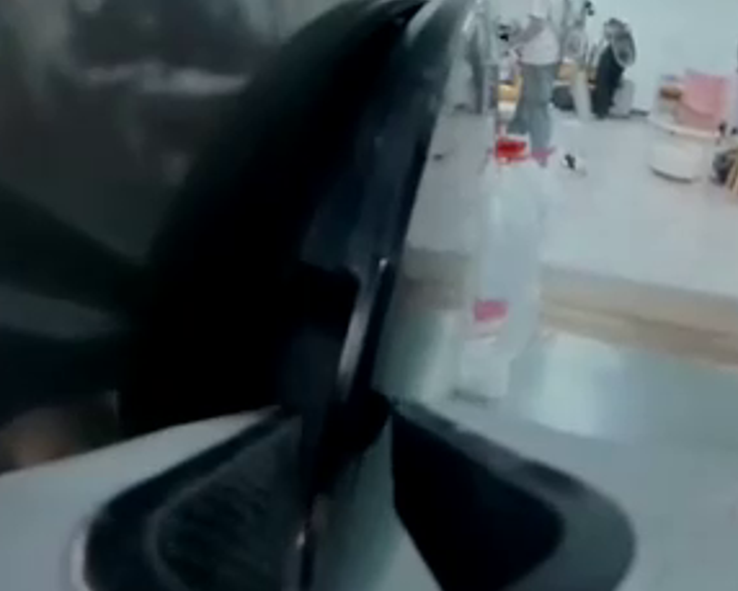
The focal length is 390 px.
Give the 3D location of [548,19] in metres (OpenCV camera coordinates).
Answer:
(1.091, -1.555, 1.808)

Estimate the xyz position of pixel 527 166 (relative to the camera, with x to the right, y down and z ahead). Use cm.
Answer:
(41.7, -32.2, 93.7)

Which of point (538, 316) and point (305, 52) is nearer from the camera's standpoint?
point (305, 52)

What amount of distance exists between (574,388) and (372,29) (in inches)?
36.57

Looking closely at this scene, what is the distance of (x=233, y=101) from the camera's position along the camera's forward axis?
0.101 metres

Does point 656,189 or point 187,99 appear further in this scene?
point 656,189

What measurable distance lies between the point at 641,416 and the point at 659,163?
9.175 ft

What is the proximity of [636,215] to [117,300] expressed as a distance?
245.5 centimetres

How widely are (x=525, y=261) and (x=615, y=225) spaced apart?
154.9 cm

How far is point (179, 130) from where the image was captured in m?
0.084

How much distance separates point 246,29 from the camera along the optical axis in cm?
10.0

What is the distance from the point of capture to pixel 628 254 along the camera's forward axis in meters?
1.628

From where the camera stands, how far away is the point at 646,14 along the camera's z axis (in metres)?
3.155

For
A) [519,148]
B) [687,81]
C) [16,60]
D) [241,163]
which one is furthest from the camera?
[687,81]

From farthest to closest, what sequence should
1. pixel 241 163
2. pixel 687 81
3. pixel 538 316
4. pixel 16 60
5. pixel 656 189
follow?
pixel 687 81
pixel 656 189
pixel 538 316
pixel 241 163
pixel 16 60

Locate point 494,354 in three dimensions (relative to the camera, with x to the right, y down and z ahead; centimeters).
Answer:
(24.7, 12.1, 76.9)

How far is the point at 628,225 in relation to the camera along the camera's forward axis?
1.842m

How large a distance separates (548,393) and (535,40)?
2.083 metres

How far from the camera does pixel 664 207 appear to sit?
6.707 ft

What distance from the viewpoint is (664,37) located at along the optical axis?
322.6 centimetres

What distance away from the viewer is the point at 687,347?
1128 millimetres

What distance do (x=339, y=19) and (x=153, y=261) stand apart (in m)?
0.110

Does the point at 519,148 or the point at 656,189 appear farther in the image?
the point at 656,189
